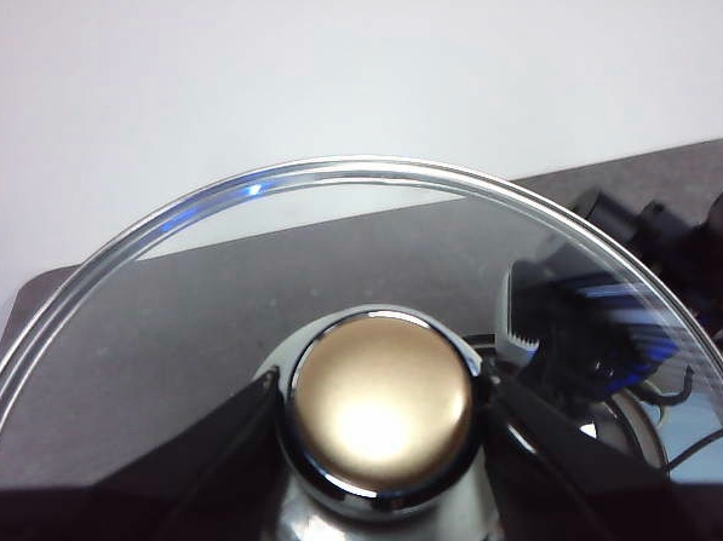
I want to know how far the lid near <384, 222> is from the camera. 95.0 cm or so.
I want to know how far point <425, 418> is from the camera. 10.3 cm or so.
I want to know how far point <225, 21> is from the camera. 75.9 cm or so.
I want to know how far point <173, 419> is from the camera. 65.3 cm or so.
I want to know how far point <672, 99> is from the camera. 104.5 cm or so.
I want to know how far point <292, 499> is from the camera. 11.7 cm or so.
